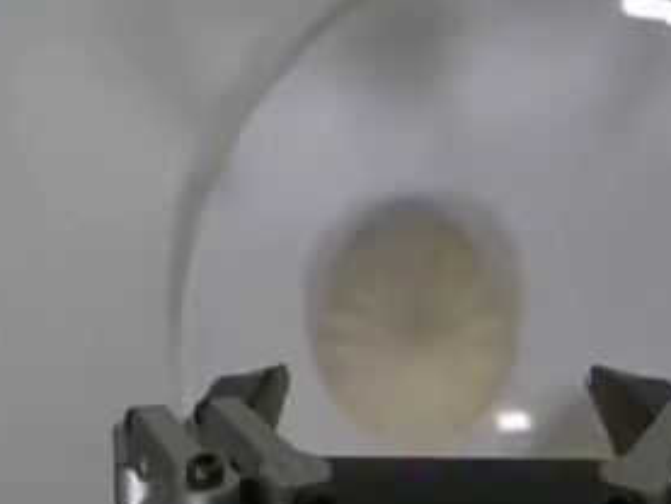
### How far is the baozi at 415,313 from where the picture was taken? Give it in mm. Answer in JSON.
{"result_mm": 320}

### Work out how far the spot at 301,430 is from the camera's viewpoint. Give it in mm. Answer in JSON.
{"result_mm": 323}

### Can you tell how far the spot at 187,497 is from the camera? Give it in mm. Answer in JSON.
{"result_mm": 146}

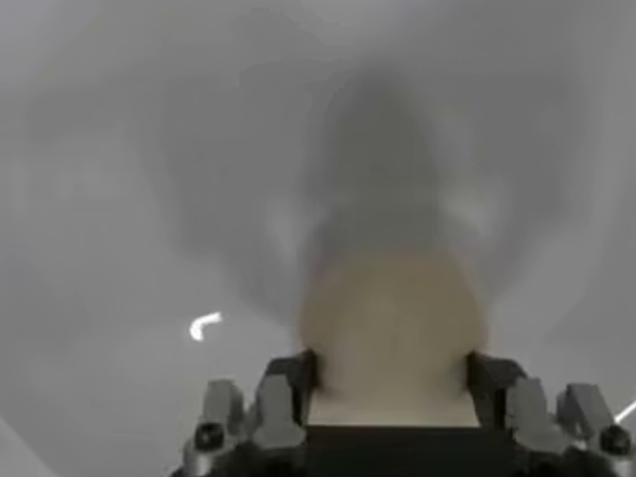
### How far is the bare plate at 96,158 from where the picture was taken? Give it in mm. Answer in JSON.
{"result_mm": 234}

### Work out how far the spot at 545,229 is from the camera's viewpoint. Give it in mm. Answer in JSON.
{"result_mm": 246}

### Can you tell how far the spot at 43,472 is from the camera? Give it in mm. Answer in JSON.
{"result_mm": 251}

